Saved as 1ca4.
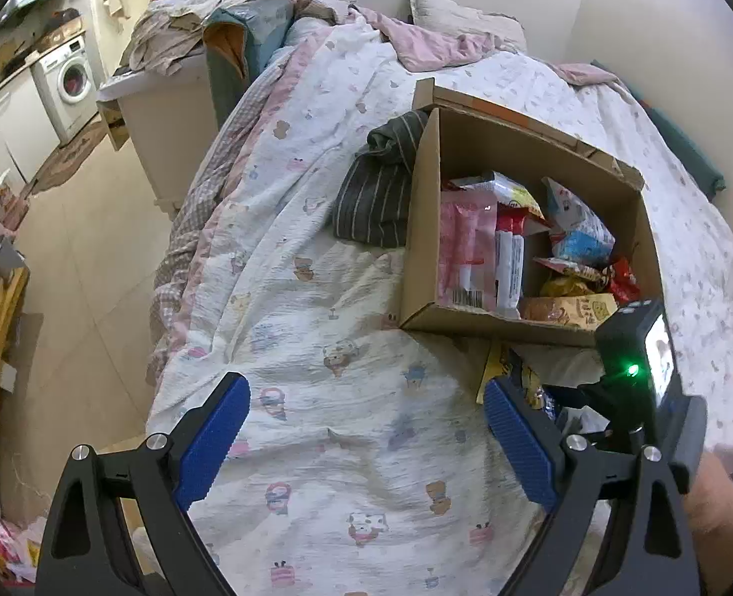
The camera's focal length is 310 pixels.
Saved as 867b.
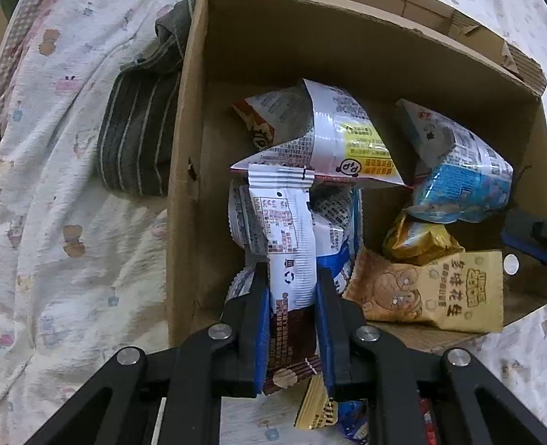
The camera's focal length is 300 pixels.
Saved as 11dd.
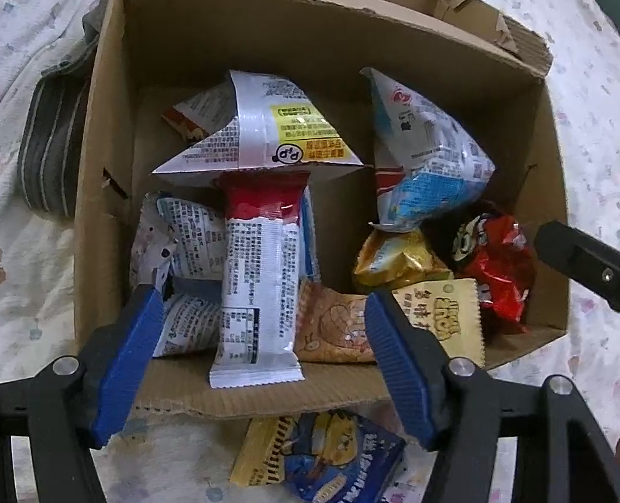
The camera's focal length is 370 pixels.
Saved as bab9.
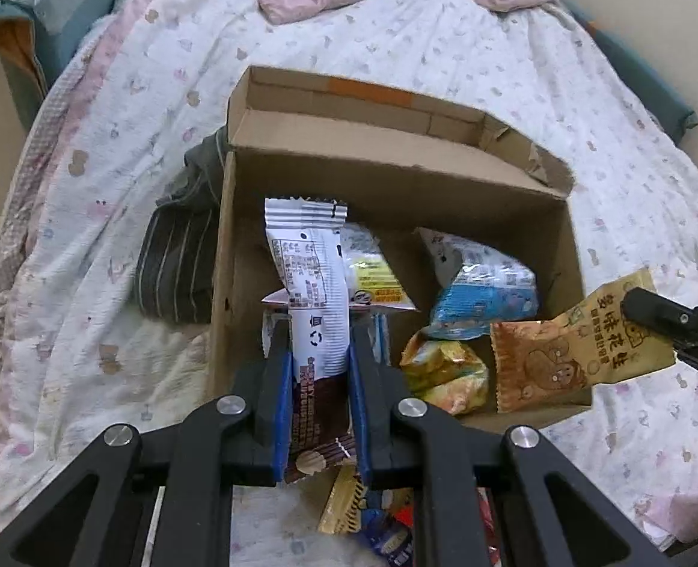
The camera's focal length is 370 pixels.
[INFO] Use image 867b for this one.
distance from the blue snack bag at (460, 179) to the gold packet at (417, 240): 0.054 m
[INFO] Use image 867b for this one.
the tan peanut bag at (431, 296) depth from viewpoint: 0.167 m
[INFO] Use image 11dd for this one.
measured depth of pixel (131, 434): 0.171 m
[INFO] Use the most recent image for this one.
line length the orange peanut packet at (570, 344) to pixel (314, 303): 0.161 m
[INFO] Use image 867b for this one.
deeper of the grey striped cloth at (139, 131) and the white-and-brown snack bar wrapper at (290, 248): the grey striped cloth
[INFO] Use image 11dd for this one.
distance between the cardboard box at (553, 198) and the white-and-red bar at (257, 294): 0.206 m
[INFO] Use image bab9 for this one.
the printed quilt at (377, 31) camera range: 0.580 m
